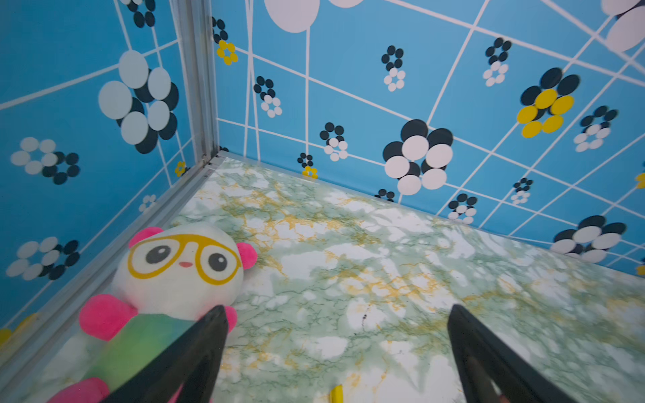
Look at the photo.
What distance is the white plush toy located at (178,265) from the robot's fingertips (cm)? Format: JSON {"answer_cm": 21.3}
